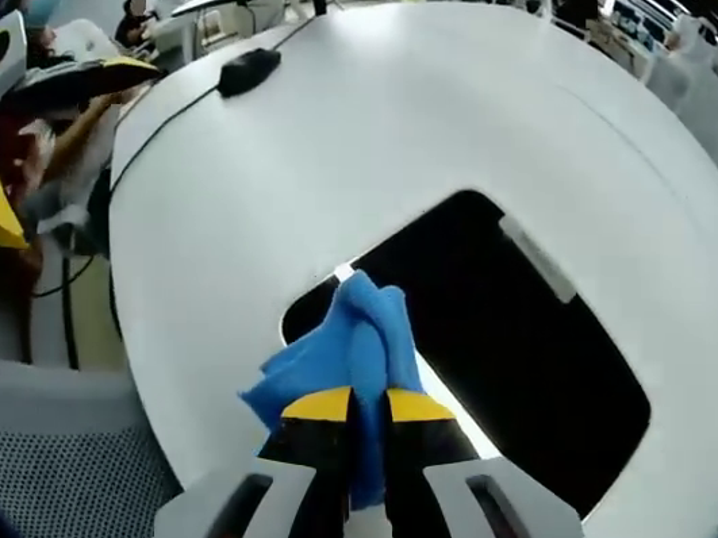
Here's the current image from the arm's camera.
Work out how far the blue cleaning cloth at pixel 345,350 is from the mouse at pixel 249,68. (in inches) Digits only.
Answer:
12.7
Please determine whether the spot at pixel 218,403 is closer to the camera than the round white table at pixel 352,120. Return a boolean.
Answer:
True
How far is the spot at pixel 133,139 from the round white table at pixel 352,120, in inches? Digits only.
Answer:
11.4
